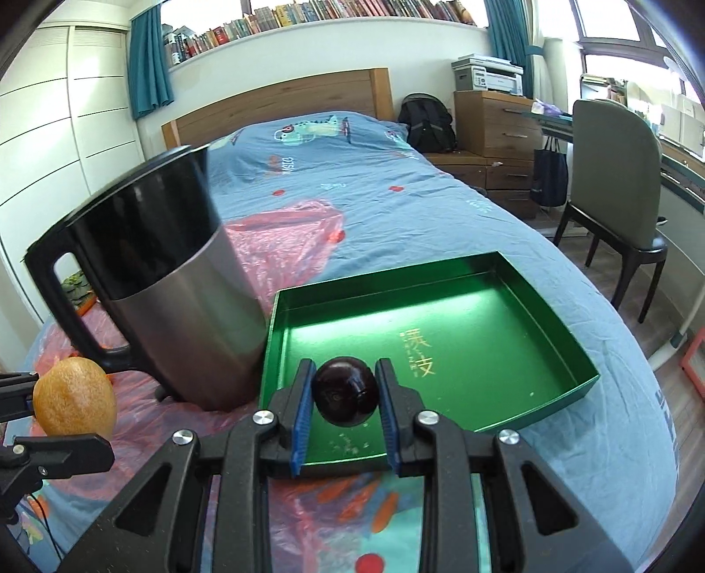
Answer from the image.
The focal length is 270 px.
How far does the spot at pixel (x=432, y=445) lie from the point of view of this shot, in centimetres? Its depth is about 7 centimetres.
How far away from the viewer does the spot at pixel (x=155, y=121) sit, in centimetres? Its depth is about 131 centimetres.
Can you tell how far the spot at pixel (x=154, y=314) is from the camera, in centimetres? Close to 17 centimetres.
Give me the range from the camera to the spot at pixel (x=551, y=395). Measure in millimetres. Close to 187 millimetres.
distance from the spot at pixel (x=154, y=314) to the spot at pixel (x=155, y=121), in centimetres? About 212 centimetres.
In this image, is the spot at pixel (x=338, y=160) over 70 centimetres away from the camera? Yes
